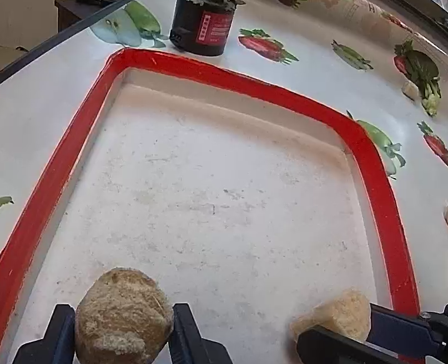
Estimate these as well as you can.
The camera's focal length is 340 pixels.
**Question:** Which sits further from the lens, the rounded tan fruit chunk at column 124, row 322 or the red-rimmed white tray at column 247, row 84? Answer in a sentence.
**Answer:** Of the pair the red-rimmed white tray at column 247, row 84 and the rounded tan fruit chunk at column 124, row 322, the one farther out is the red-rimmed white tray.

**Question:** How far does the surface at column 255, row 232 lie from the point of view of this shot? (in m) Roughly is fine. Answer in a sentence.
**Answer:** The surface at column 255, row 232 is at a depth of 0.19 m.

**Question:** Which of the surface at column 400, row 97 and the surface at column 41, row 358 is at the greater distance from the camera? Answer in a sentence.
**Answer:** Of the two, the surface at column 400, row 97 and the surface at column 41, row 358, the farther is the surface at column 400, row 97.

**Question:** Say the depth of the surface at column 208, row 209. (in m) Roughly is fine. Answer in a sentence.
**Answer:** From the viewpoint of this photo, the surface at column 208, row 209 is 0.19 m away.

